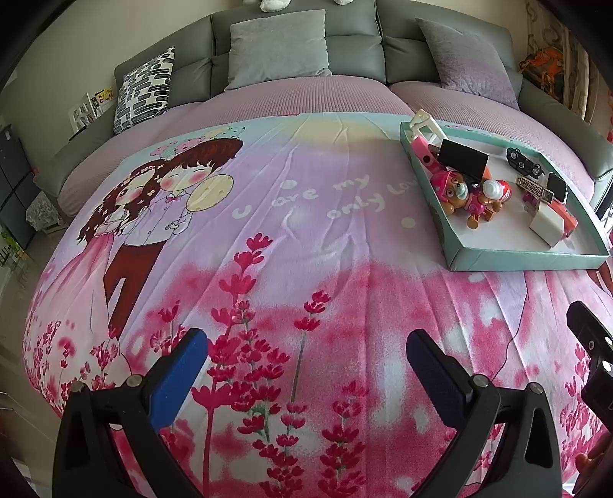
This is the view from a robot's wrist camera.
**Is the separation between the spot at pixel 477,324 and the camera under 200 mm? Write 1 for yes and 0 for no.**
1

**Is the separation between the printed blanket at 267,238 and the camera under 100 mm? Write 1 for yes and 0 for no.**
0

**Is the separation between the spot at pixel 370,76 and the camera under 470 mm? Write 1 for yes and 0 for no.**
0

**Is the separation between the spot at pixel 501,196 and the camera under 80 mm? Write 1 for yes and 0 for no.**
0

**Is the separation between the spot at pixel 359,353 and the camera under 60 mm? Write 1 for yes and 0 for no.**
0

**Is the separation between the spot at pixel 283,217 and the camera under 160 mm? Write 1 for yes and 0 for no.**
0

